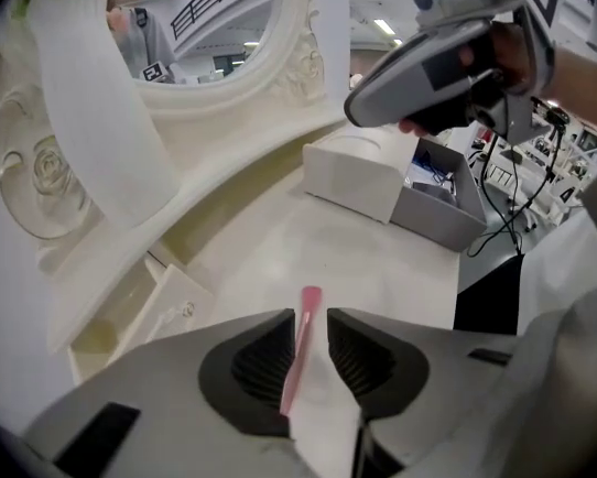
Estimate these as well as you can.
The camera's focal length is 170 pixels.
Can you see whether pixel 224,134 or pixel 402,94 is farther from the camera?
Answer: It would be pixel 224,134.
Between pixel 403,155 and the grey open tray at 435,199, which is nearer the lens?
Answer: Looks like the grey open tray at 435,199.
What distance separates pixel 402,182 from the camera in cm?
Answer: 16.1 cm or so.
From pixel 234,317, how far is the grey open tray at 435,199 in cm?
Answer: I get 25.8 cm.
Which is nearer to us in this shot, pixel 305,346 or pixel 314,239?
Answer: Should be pixel 305,346.
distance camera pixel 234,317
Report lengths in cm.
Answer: Pixel 234,317 sits about 16.2 cm away.
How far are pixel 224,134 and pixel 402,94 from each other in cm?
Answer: That's roughly 27.8 cm.
